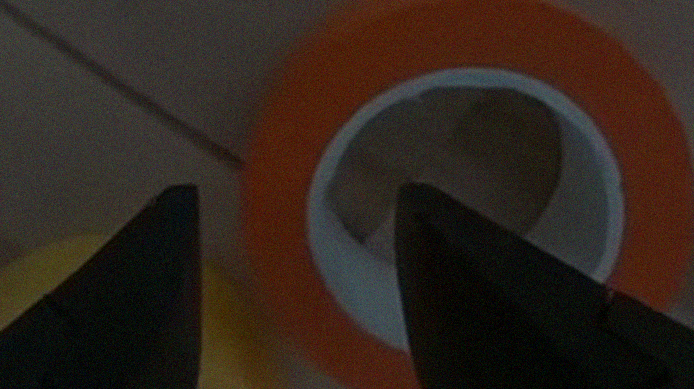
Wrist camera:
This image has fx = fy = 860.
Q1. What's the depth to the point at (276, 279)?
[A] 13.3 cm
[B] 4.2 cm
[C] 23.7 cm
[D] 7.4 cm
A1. [A]

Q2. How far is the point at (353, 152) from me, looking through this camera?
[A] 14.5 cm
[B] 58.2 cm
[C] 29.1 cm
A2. [A]

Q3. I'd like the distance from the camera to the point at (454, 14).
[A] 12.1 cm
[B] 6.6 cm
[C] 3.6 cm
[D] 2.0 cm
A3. [A]

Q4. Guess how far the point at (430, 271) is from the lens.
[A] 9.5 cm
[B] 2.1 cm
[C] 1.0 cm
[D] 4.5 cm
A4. [A]

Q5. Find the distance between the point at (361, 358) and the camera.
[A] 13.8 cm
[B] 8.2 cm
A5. [A]

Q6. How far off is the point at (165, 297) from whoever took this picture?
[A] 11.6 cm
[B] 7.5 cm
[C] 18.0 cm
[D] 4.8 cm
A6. [B]

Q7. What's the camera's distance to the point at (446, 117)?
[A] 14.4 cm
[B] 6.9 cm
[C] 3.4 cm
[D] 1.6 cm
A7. [A]

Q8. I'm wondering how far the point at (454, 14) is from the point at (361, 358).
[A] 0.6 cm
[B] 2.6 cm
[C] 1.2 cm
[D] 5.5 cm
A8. [D]

